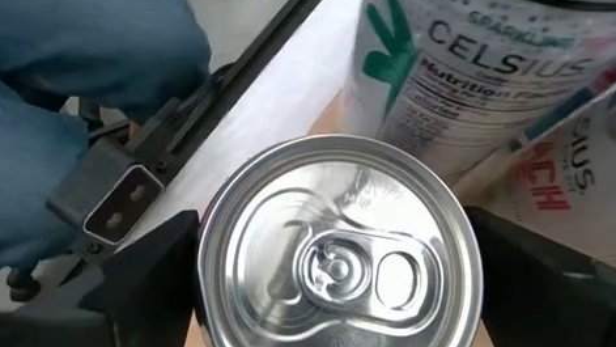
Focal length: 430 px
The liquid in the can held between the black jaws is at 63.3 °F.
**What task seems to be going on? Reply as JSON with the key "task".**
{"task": "gripping a drink can"}

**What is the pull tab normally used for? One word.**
Opening

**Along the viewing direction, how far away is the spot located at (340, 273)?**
Relative to the camera, the spot located at (340, 273) sits at a depth of 3.4 inches.

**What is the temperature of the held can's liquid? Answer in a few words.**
63.3 °F

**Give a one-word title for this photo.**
Cans

